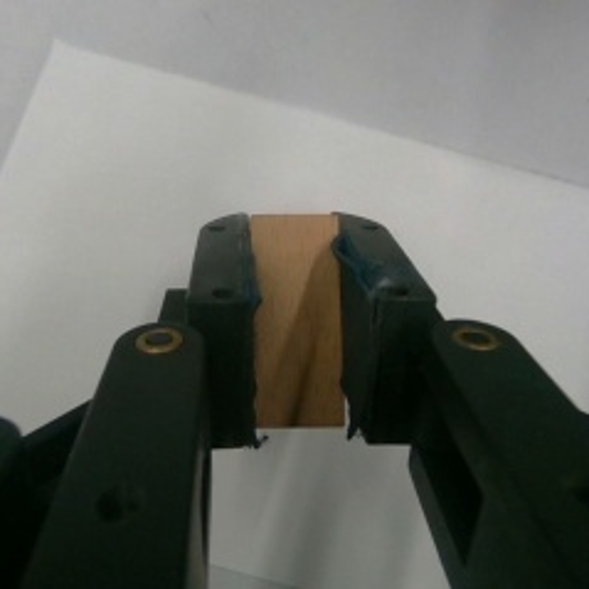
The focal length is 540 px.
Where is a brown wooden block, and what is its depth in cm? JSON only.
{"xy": [299, 314], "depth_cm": 9.7}
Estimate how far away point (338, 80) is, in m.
0.140
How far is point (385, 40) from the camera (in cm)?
14.3
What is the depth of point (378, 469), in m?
0.120
